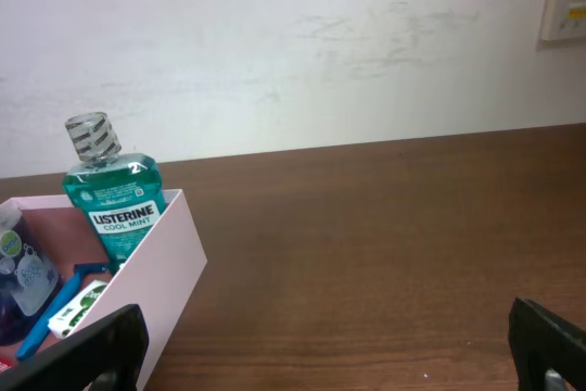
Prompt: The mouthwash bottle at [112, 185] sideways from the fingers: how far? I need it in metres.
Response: 0.174 m left

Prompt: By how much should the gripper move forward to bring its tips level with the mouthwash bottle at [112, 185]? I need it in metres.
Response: around 0.202 m

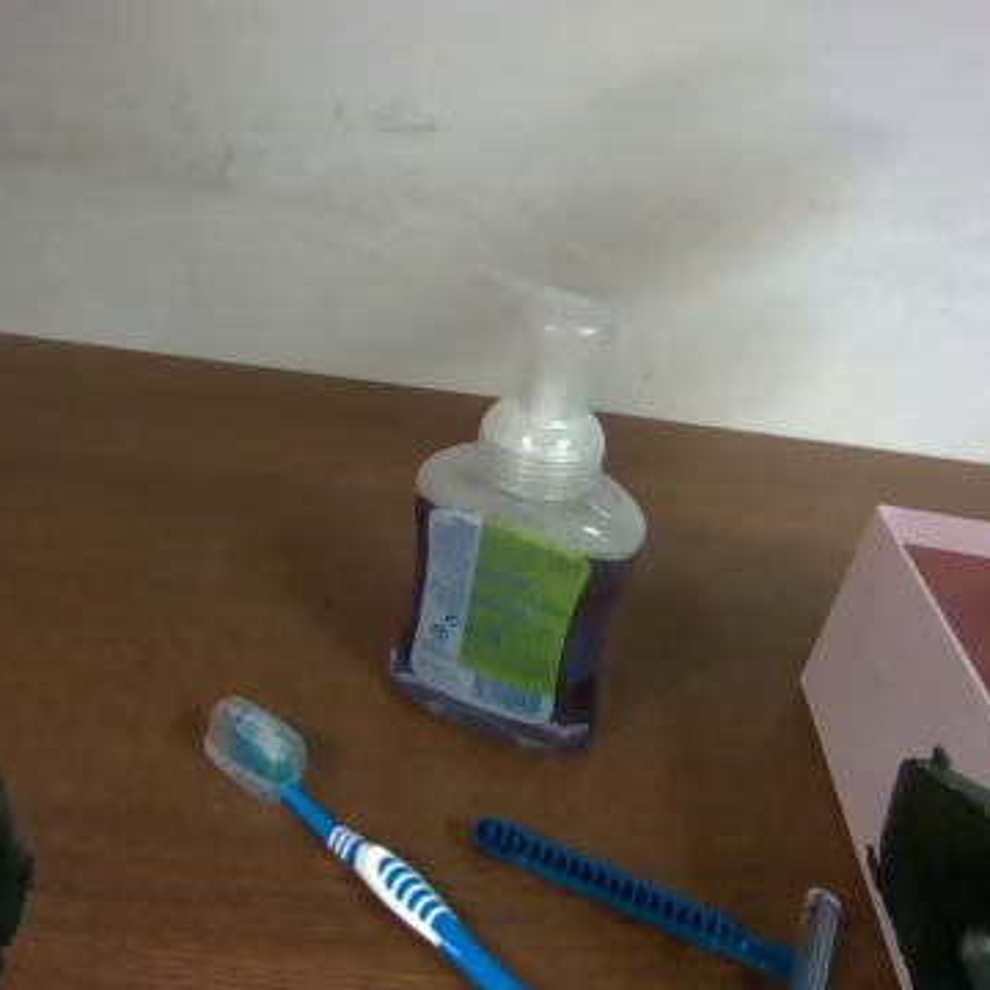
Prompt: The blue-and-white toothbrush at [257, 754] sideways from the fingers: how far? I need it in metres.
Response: 0.068 m left

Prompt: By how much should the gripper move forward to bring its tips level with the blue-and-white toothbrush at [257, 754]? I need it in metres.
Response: around 0.159 m

